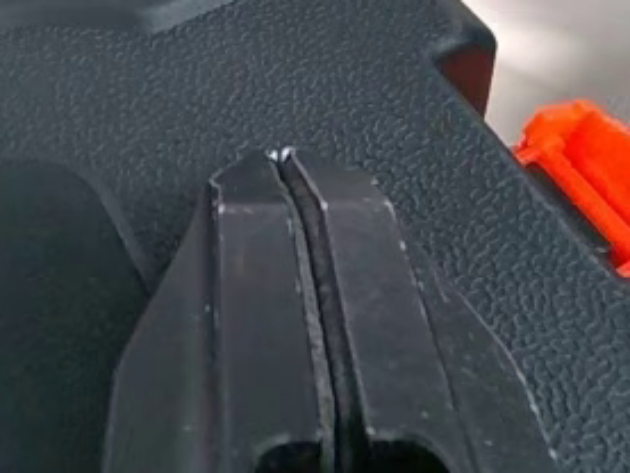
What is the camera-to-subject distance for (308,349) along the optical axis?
6.5cm

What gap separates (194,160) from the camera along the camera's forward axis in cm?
10.8

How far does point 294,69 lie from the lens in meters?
0.116

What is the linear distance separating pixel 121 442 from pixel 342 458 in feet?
0.048

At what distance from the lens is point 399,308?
71 mm

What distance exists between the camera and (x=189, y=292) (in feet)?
0.234

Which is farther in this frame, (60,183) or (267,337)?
(60,183)

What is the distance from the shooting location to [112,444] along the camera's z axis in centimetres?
6.2

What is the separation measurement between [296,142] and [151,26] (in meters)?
0.026

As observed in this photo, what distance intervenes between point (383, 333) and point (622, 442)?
0.039 meters

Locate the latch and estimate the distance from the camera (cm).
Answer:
(617, 187), 11.5 cm

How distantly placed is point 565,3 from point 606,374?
121 millimetres

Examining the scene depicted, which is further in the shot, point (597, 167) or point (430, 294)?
point (597, 167)

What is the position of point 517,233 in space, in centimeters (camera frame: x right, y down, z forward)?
(2.3, -0.1, 10.6)

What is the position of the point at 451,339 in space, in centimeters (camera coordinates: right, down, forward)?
(1.0, 0.8, 7.1)

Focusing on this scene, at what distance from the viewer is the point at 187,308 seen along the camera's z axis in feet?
0.228

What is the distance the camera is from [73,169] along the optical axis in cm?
10.5
